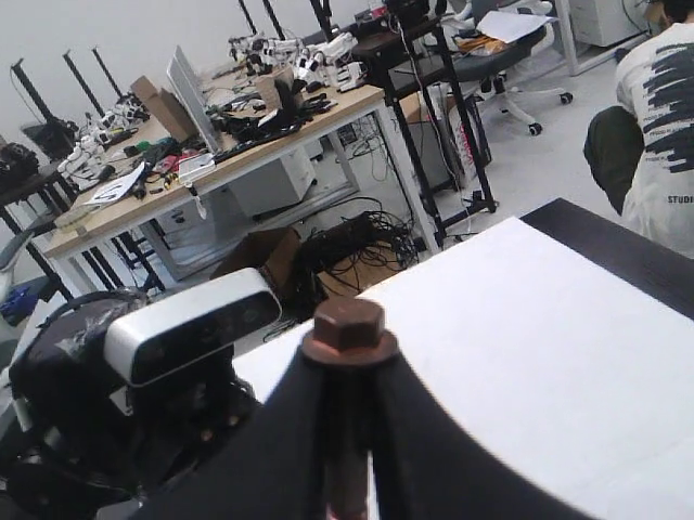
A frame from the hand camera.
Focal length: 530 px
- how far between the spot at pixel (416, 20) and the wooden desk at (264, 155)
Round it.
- A string stretched from the spot at pixel (416, 20) to the wooden desk at (264, 155) would measure 0.7 meters.
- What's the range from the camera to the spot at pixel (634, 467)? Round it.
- In camera coordinates, the spot at pixel (634, 467) has a depth of 0.4 meters.
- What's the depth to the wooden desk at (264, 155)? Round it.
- Measured from the camera, the wooden desk at (264, 155) is 1.7 meters away.
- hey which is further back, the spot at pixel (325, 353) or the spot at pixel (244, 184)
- From the camera's viewpoint, the farther of the spot at pixel (325, 353) and the spot at pixel (244, 184) is the spot at pixel (244, 184).
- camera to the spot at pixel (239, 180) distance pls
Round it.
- The distance between the lens and the spot at pixel (239, 180) is 3.1 meters.
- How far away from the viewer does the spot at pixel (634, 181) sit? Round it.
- The distance from the camera to the spot at pixel (634, 181) comes out to 1.3 meters.
